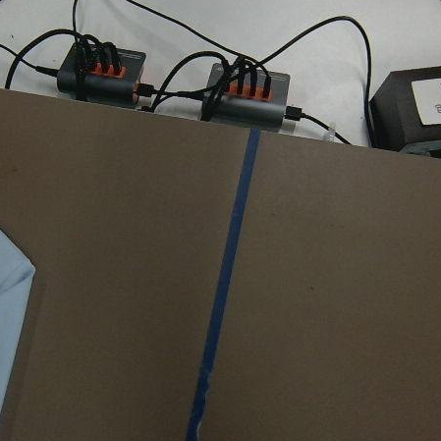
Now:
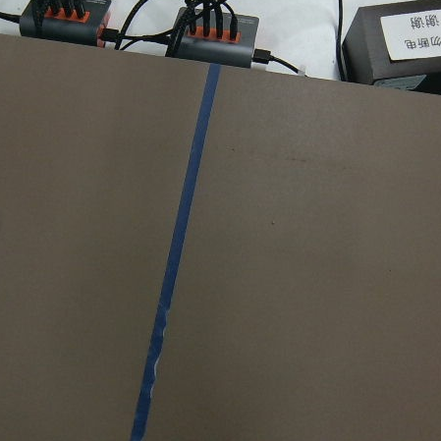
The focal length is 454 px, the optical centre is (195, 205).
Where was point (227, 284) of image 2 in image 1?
[268, 349]
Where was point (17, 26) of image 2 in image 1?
[55, 80]
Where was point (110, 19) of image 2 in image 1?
[144, 73]
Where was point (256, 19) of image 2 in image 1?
[287, 76]
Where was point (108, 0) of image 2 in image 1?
[143, 55]
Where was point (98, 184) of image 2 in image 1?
[141, 247]
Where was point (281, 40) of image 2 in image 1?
[311, 96]
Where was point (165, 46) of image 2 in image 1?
[200, 102]
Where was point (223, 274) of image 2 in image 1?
[264, 339]
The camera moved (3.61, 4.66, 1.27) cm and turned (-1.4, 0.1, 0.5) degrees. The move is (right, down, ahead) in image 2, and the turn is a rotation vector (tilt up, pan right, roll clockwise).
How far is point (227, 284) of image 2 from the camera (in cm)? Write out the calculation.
Match in image 1: (268, 349)
Lens distortion: small
With the camera's turn undone = (268, 349) rotated by (1.4, -0.1, -0.5) degrees = (268, 336)
Disparity in y = 336 - 284 = 52 px
Pixels from centre = 336 - 205 = 131 px
Depth = (focal length * move down - pixels from centre * move ahead) / disparity = (454 * 4.66 - 131 * 1.27) / 52 = (2115.64 - 166.37) / 52 = 1949.27 / 52 = 37.5 cm
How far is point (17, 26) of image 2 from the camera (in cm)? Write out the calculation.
Match in image 1: (55, 80)
Lens distortion: small
With the camera's turn undone = (55, 80) rotated by (1.4, -0.1, -0.5) degrees = (52, 69)
Disparity in y = 69 - 26 = 43 px
Pixels from centre = 69 - 205 = -136 px
Depth = (focal length * move down - pixels from centre * move ahead) / disparity = (454 * 4.66 - (-136) * 1.27) / 43 = (2115.64 - (-172.72)) / 43 = 2288.36 / 43 = 53.2 cm
